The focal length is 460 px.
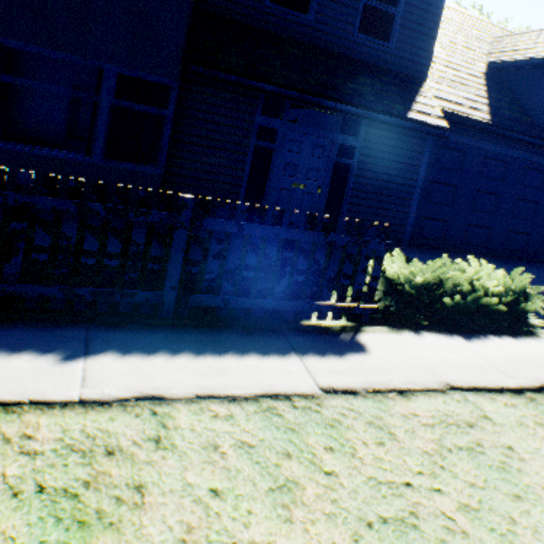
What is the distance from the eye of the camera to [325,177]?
10122 millimetres

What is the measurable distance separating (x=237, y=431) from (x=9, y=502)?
4.12 ft

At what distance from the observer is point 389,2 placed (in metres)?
9.55

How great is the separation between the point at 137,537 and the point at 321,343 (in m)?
2.69

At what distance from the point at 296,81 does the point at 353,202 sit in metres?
3.37

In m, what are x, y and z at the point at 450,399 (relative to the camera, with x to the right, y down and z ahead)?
(1.61, 1.11, 4.19)

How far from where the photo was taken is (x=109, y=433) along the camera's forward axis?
10.3ft

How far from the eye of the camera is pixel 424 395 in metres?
4.18

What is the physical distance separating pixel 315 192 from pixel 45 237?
6.69 m

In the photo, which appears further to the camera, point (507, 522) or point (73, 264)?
point (73, 264)

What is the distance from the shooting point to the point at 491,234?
12.1 meters

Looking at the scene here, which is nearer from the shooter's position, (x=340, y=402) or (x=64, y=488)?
(x=64, y=488)

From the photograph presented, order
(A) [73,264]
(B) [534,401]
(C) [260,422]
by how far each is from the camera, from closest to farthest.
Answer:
(C) [260,422], (B) [534,401], (A) [73,264]

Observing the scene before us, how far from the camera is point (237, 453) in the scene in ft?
10.3

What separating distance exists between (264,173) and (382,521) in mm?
8147

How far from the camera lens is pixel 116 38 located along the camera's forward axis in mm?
7184

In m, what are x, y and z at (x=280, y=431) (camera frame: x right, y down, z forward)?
(0.09, 1.06, 3.40)

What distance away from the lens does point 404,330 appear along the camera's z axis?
560 centimetres

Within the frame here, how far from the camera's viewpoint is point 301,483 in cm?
296

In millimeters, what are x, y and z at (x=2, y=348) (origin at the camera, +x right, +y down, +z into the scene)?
(-1949, 519, 3844)

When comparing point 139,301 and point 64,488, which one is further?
point 139,301

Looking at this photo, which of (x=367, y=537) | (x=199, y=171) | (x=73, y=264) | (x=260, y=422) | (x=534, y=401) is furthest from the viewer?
(x=199, y=171)

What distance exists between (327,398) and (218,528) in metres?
1.50
